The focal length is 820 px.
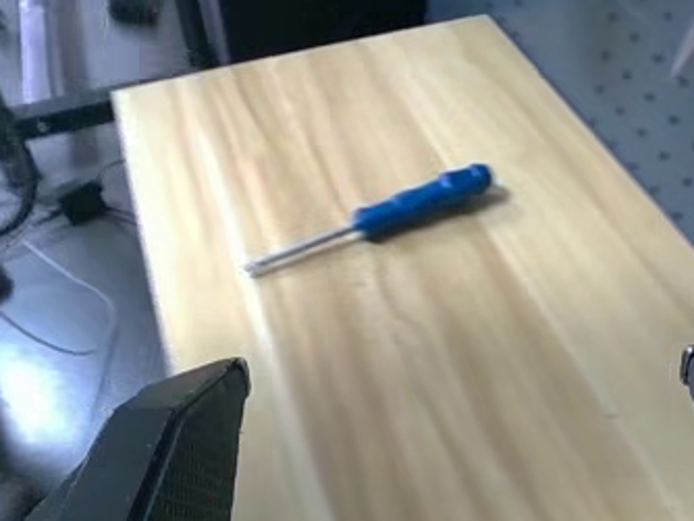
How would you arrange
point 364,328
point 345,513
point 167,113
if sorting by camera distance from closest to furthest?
point 345,513
point 364,328
point 167,113

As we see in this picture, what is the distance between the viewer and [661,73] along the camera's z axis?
43.7 cm

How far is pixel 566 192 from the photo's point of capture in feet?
1.601

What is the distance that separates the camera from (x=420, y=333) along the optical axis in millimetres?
419

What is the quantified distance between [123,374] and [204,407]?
1297mm

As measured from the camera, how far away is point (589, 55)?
1.675 ft

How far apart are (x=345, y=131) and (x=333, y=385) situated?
0.700 ft

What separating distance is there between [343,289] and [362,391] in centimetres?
7.0

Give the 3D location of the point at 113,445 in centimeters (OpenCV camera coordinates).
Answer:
(-2.2, 1.7, 7.7)

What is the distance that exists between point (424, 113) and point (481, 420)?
25.5 cm

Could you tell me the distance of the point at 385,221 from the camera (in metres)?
0.473

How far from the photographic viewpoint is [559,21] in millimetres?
538

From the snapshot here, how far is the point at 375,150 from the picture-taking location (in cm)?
53.6

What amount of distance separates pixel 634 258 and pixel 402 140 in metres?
0.176

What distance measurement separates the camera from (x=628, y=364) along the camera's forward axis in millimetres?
392

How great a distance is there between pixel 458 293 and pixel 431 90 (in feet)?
0.653

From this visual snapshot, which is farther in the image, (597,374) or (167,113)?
(167,113)

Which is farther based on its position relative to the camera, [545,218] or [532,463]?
[545,218]

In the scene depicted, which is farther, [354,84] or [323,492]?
[354,84]

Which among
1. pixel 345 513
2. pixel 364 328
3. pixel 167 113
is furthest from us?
pixel 167 113

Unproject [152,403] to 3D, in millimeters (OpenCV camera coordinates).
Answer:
(-20, 15, 84)

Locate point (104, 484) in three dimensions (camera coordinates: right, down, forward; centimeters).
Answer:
(-2.1, 2.0, 7.2)

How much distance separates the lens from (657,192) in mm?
470
